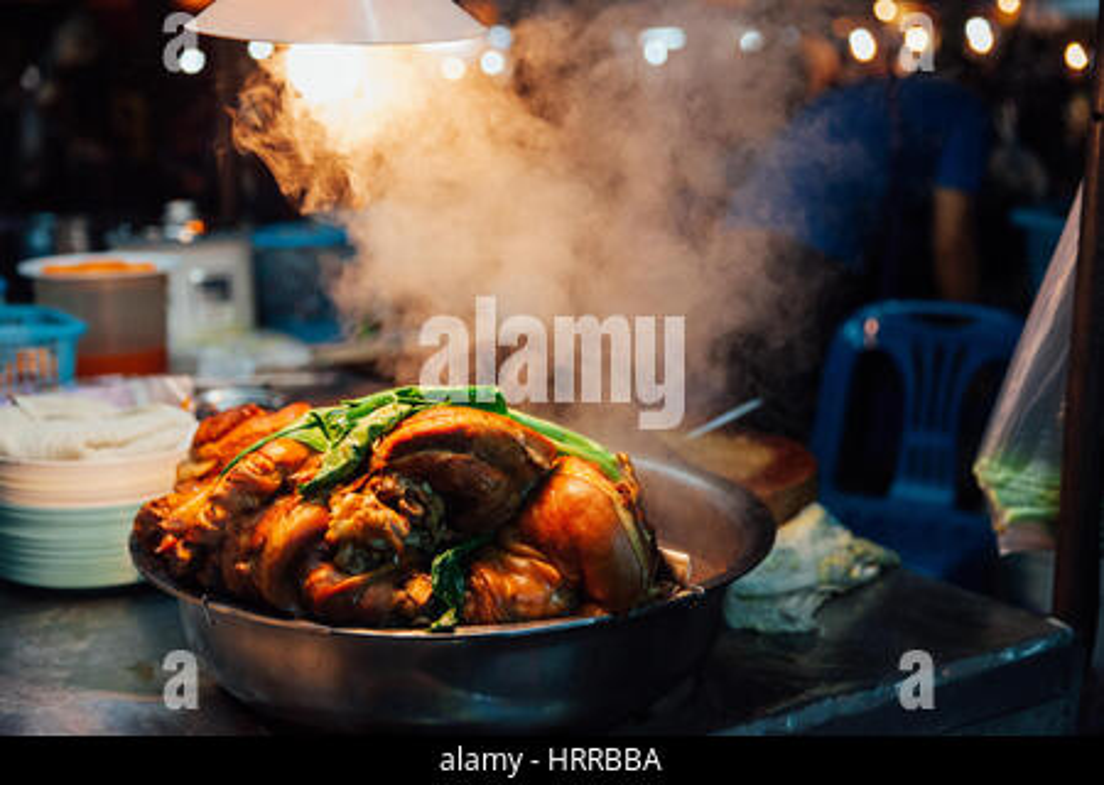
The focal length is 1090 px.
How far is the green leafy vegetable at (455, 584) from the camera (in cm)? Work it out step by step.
Edge pixels: (467, 539), (437, 631)
True size: about 13.7 cm
Size in pixels = sqrt((467 - 437)^2 + (631 - 539)^2) = 97 px
Distance from the camera = focal length * true size / size in pixels = 1090 * 13.7 / 97 = 153.9 cm
